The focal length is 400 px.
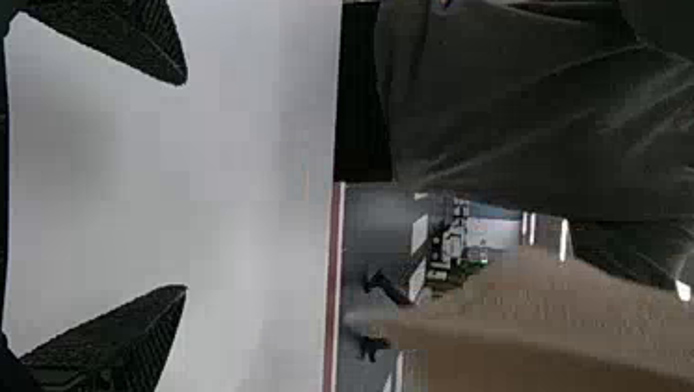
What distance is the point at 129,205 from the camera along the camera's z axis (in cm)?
25.2

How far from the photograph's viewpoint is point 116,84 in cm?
23.6

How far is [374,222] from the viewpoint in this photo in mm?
4187

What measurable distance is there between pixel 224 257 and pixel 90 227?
133mm

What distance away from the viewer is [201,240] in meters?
0.321

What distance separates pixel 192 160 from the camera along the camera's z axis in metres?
0.303

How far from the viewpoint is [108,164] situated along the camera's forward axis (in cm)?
23.5

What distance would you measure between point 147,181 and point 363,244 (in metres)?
3.598

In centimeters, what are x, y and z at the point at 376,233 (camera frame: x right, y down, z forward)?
(31.2, 38.9, 427.5)

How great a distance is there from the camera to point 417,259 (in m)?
7.223

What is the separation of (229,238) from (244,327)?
0.096 metres

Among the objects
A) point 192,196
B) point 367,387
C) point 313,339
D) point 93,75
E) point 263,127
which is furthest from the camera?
point 367,387

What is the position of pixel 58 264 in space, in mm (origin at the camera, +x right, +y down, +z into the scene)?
(-152, 36, 212)

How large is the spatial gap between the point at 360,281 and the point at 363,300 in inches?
11.52

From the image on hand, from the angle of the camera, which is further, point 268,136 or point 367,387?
point 367,387

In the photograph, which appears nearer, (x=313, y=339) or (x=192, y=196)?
(x=192, y=196)

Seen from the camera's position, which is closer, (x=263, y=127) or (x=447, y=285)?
(x=263, y=127)

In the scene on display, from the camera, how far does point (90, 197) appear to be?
22.6 centimetres

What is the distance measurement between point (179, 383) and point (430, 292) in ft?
28.102

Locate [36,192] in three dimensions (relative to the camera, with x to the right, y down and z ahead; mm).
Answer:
(-154, -2, 198)

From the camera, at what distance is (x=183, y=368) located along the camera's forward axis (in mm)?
311

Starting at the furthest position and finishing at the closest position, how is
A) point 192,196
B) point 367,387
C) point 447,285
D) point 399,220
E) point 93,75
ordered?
point 447,285 → point 399,220 → point 367,387 → point 192,196 → point 93,75

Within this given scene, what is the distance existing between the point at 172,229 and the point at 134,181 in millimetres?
48
